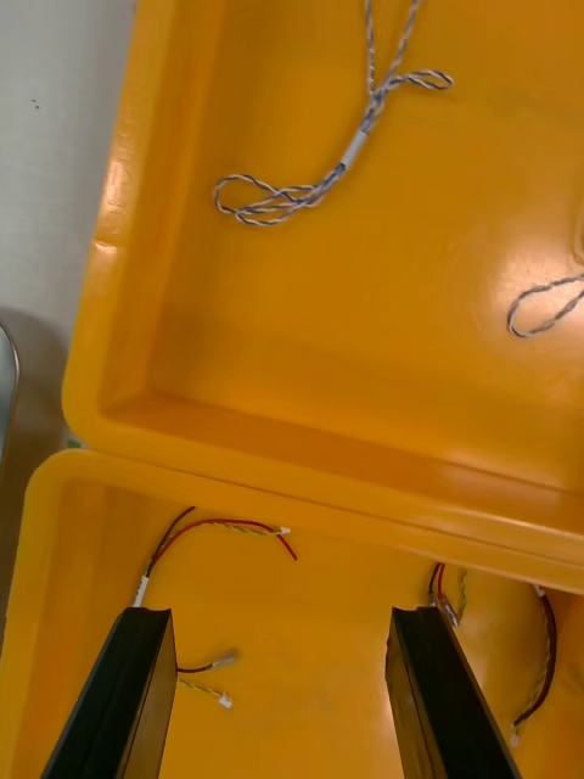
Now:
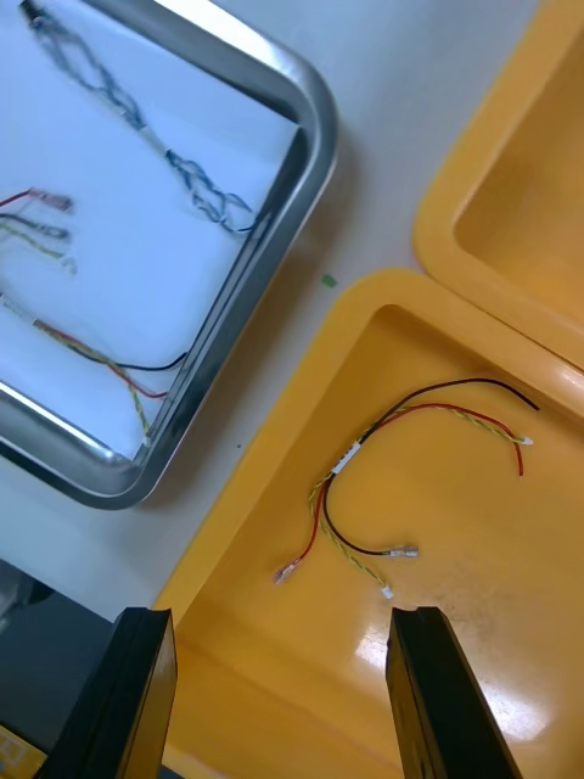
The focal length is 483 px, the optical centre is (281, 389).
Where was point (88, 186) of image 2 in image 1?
out of view
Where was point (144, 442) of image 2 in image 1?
out of view
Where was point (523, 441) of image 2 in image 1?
[281, 531]
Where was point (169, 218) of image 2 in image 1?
out of view
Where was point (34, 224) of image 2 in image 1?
out of view
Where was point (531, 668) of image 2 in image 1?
[380, 729]
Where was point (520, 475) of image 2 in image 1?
[295, 560]
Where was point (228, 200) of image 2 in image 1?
out of view
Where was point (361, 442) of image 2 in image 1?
[148, 575]
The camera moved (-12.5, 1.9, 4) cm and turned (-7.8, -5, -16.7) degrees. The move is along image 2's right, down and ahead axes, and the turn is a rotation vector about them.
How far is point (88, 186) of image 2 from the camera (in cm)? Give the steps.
Same point in image 1: out of view, so can't triangulate
Depth: about 25.9 cm
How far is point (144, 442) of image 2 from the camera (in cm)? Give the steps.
Same point in image 1: out of view, so can't triangulate
Depth: about 29.2 cm
